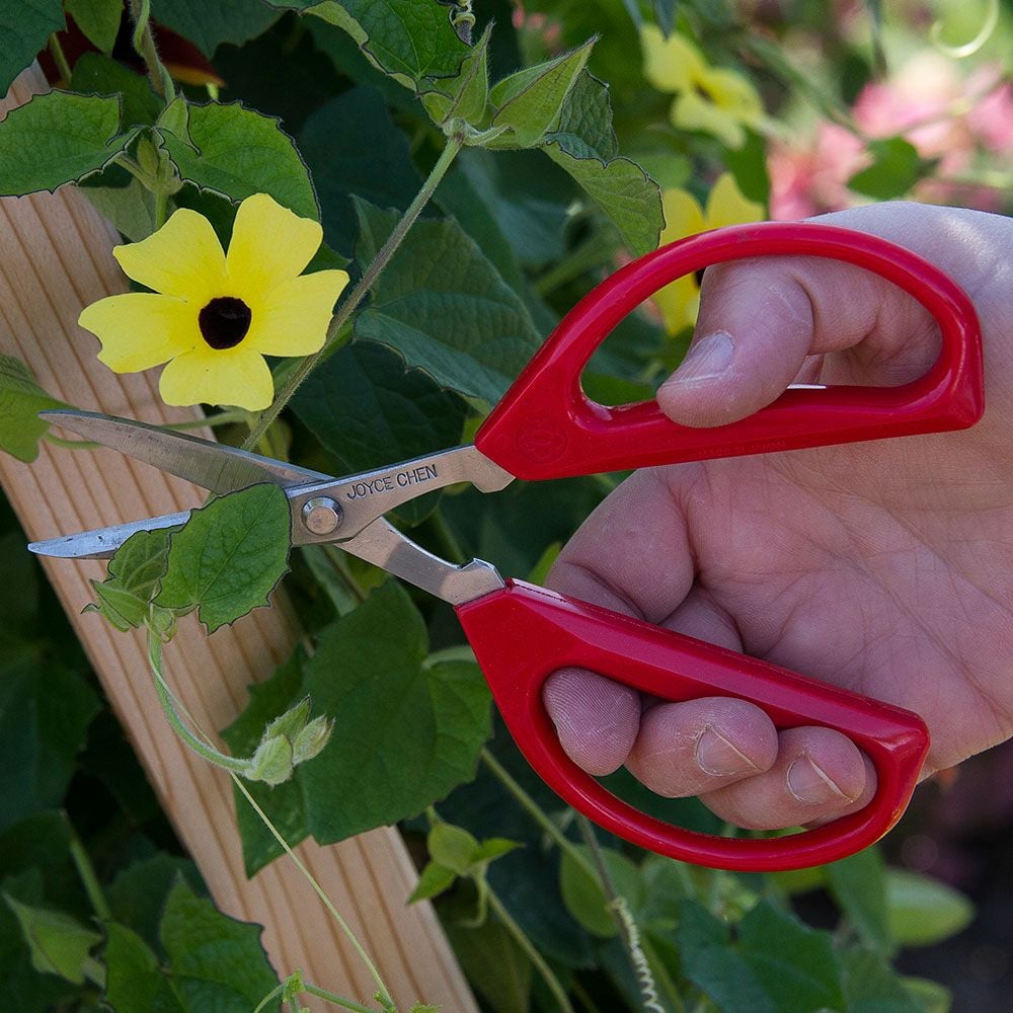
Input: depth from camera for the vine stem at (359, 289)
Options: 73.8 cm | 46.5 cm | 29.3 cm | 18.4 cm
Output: 29.3 cm
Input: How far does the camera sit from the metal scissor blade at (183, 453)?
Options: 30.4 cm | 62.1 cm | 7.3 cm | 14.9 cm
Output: 30.4 cm
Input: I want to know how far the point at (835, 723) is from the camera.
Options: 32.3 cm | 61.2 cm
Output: 32.3 cm
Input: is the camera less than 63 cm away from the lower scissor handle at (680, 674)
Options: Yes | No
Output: Yes
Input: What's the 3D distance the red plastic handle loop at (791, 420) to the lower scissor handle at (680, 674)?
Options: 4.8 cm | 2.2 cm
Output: 4.8 cm
